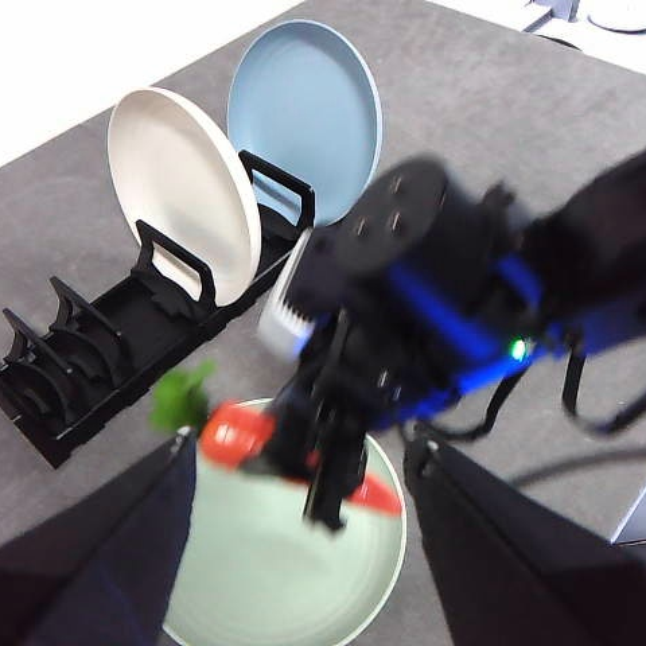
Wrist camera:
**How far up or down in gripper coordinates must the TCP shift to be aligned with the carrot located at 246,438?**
Down by 8.0 centimeters.

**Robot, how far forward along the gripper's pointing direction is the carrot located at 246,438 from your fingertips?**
13.6 centimeters.

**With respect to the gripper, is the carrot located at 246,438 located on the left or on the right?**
Left.

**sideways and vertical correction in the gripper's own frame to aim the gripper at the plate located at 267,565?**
Left by 2.6 centimeters / down by 25.0 centimeters.

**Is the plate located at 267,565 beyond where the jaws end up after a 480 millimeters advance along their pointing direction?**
No.

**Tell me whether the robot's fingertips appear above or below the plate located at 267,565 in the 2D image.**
Above.

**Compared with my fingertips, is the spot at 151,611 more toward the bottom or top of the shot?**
Bottom.

